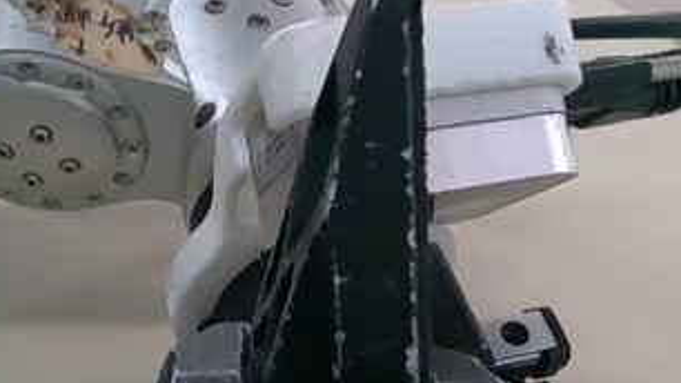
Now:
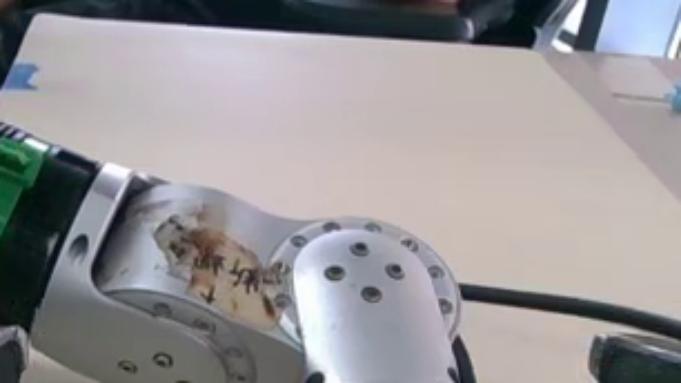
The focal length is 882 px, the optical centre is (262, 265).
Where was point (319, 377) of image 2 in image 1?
[209, 107]
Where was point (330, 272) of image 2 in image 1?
[210, 6]
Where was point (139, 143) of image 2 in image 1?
out of view
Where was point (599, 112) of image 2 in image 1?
out of view
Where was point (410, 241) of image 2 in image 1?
out of view
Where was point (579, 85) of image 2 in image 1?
out of view
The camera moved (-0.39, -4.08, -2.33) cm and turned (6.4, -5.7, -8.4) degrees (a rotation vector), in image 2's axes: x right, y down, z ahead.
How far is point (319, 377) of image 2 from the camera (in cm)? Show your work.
Same point in image 1: (209, 107)
Lens distortion: small
With the camera's turn undone = (209, 107) rotated by (-6.4, 5.7, 8.4) degrees = (313, 207)
Parallax in y = 207 - 377 = -170 px
Pixels from centre = 207 - 265 = -58 px
Depth = (focal length · move down - pixels from centre · move ahead) / parallax = (882 · (-4.08) - (-58) · (-2.33)) / (-170) = (-3598.56 - 135.14) / (-170) = -3733.7 / (-170) = 22.0 cm
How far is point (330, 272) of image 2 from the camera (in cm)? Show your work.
Same point in image 1: (210, 6)
Lens distortion: small
With the camera's turn undone = (210, 6) rotated by (-6.4, 5.7, 8.4) degrees = (328, 111)
Parallax in y = 111 - 272 = -161 px
Pixels from centre = 111 - 265 = -154 px
Depth = (focal length · move down - pixels from centre · move ahead) / parallax = (882 · (-4.08) - (-154) · (-2.33)) / (-161) = (-3598.56 - 358.82) / (-161) = -3957.38 / (-161) = 24.6 cm
